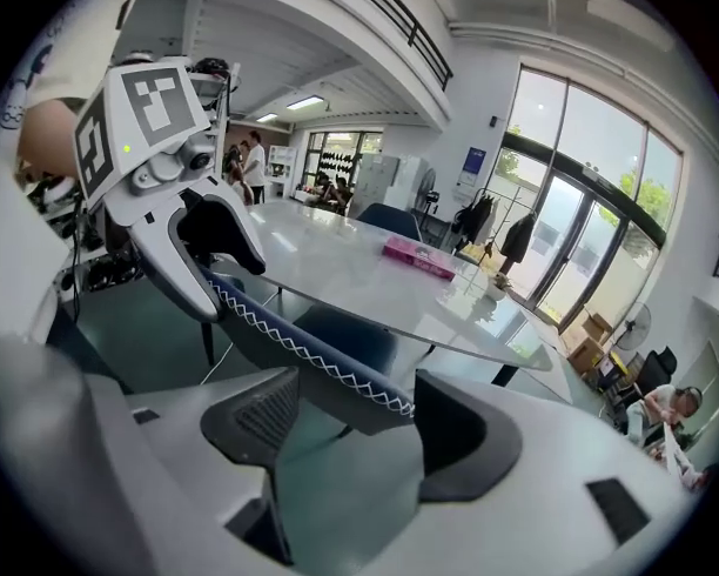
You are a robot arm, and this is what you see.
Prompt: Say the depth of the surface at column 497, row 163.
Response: 229.2 cm

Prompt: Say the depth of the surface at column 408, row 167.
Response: 294.4 cm

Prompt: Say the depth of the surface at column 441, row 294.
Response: 44.3 cm

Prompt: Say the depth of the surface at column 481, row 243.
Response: 259.2 cm

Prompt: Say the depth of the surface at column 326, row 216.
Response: 81.7 cm

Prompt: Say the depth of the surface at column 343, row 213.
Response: 386.7 cm

